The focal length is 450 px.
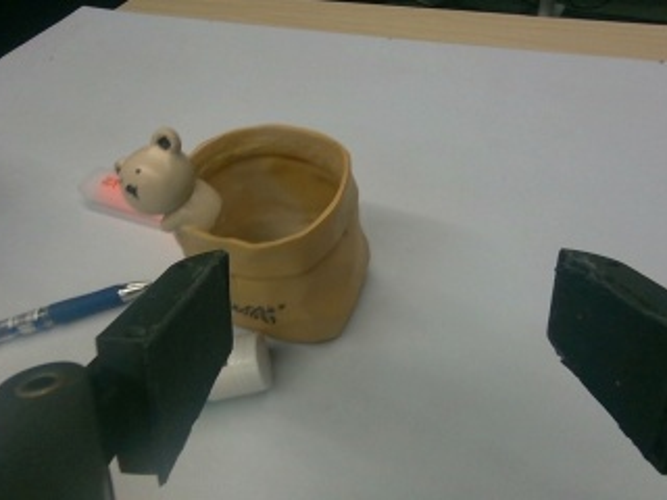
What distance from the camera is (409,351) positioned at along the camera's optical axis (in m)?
0.21

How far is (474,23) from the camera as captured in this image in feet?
1.34

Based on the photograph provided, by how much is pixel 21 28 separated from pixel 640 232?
102.8cm

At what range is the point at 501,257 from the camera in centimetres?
22.7

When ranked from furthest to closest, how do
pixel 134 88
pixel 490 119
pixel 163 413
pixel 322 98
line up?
pixel 134 88, pixel 322 98, pixel 490 119, pixel 163 413

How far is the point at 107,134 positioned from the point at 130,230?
0.12 meters

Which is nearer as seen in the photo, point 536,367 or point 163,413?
point 163,413

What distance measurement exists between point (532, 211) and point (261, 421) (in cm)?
17.4

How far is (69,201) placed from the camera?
0.32m

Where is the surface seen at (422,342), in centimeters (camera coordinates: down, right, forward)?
(4.3, 4.1, 20.7)

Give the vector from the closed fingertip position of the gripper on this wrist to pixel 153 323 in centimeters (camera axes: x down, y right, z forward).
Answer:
(0.5, -4.0, -4.3)

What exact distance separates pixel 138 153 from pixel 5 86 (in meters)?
0.40

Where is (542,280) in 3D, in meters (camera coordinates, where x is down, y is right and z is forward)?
(0.015, 0.101, 0.215)

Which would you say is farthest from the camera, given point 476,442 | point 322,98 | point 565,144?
point 322,98

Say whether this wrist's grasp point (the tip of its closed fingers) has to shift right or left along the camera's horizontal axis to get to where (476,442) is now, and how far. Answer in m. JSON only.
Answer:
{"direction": "right", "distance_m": 0.044}

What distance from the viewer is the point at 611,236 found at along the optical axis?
222 millimetres

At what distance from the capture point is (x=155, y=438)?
0.221 feet

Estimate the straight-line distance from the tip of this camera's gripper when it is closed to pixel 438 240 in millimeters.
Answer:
136

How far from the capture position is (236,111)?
35.0 centimetres

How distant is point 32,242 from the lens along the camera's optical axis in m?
0.30

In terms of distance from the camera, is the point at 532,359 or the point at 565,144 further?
the point at 565,144

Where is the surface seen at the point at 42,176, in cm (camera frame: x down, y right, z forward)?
(-5.5, -21.5, 34.2)

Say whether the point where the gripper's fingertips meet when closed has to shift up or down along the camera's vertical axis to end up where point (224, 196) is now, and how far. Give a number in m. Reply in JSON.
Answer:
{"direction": "up", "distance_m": 0.031}

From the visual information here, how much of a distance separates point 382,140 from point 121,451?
0.26 m

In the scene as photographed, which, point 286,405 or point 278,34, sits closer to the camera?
point 286,405

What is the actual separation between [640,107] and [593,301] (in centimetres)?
26.1

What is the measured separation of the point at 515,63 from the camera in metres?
0.33
